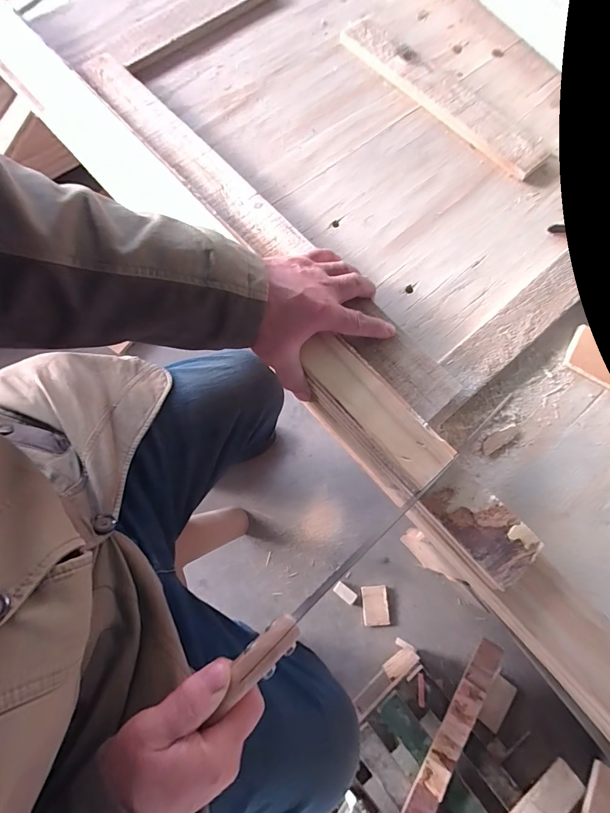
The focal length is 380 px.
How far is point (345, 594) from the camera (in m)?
0.89
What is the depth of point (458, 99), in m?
0.55
